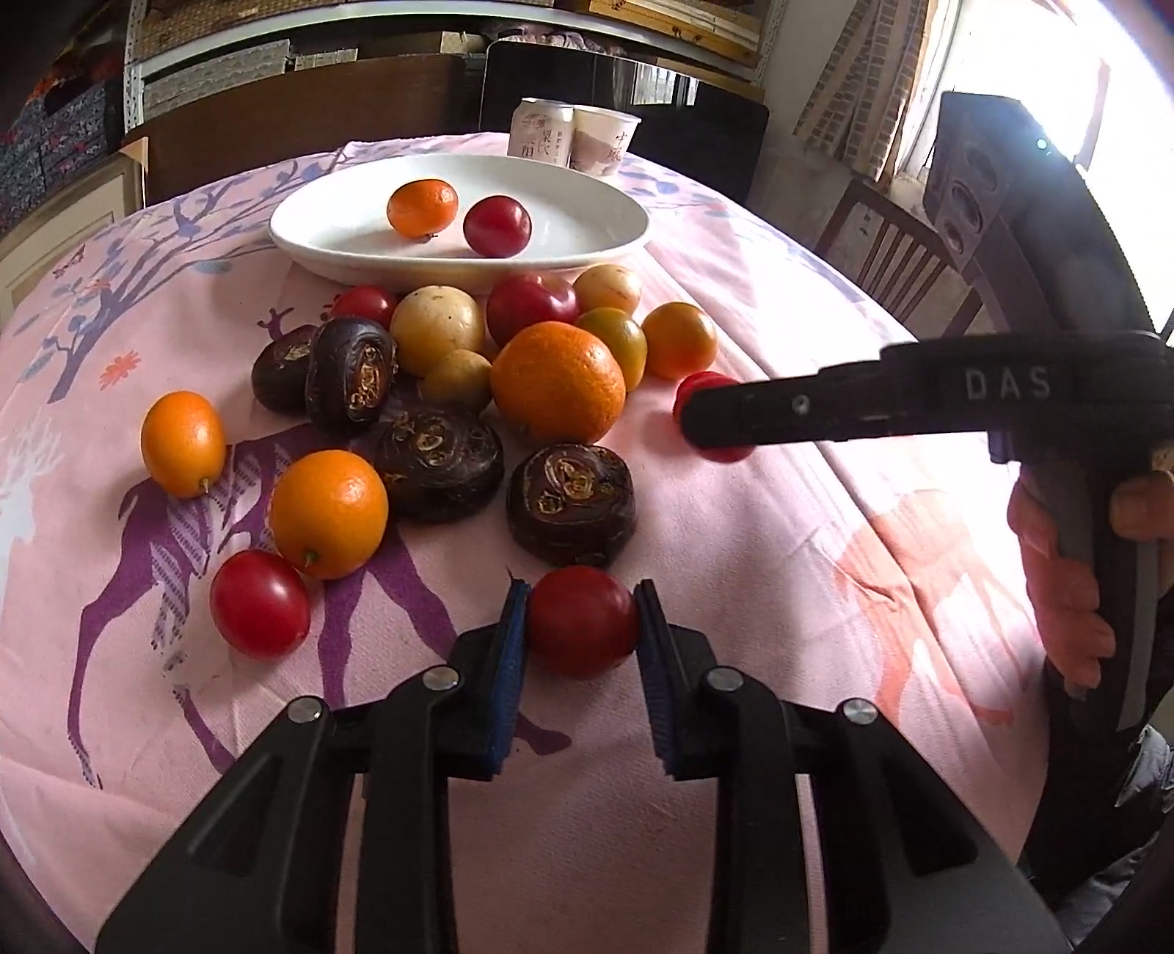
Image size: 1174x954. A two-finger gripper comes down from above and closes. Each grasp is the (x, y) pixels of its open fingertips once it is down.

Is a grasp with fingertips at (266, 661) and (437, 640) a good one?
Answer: No

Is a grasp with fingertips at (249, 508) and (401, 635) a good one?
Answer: Yes

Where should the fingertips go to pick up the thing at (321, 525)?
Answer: [[260, 530], [370, 619]]

